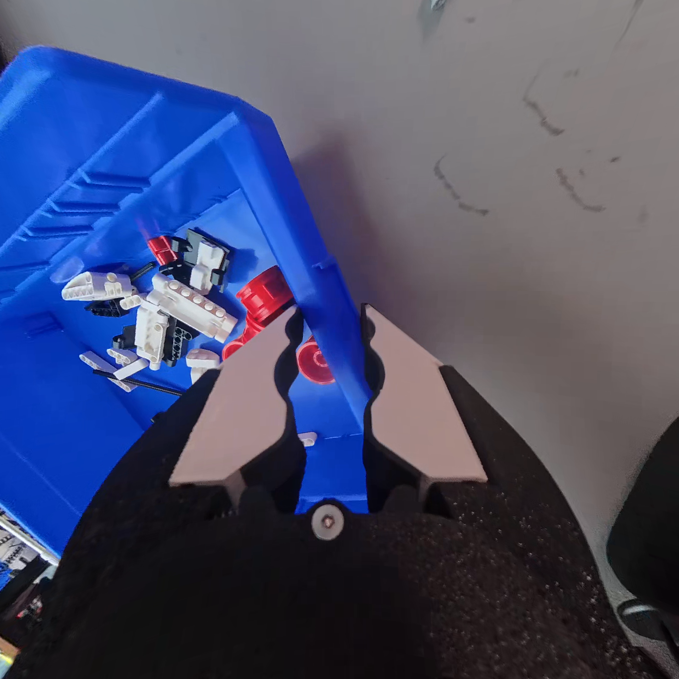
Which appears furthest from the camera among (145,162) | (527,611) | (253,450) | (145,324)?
(145,324)

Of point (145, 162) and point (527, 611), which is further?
point (145, 162)

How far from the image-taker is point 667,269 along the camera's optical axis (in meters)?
0.127

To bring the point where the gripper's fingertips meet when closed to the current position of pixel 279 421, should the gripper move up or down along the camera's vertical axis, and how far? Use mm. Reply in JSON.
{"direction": "down", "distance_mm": 36}

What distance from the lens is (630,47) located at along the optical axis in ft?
0.338

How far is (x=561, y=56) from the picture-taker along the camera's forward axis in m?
0.109

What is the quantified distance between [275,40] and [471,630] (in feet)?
0.673

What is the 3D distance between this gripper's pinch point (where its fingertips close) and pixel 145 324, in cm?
15.3

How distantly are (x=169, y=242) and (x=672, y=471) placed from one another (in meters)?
0.322

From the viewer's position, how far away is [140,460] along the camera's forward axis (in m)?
0.066

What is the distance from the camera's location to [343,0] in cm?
11.8

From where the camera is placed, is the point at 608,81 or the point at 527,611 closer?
the point at 527,611

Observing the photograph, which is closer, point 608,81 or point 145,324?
point 608,81

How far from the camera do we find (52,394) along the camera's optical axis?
23.7 cm

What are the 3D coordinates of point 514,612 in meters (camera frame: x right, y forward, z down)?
(0.026, 0.042, 0.040)

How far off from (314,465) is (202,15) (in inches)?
10.48

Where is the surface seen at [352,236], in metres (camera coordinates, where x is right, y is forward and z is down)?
(0.007, 0.159, -0.058)

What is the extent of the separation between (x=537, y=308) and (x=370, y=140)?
120 millimetres

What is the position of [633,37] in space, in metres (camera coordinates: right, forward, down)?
(0.105, 0.102, -0.108)

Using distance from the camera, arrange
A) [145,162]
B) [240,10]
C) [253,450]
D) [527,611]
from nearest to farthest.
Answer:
[527,611]
[253,450]
[145,162]
[240,10]

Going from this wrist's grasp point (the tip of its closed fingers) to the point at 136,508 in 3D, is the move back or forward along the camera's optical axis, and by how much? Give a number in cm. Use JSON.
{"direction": "back", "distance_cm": 9.6}

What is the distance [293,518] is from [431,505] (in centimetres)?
3.3

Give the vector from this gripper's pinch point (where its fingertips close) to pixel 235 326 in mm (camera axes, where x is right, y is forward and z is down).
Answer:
(-75, 54, 5)

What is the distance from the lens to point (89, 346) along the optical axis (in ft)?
0.845

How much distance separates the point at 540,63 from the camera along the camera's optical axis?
11.1cm

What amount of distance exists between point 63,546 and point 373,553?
1.049 ft

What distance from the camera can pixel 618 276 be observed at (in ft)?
0.438
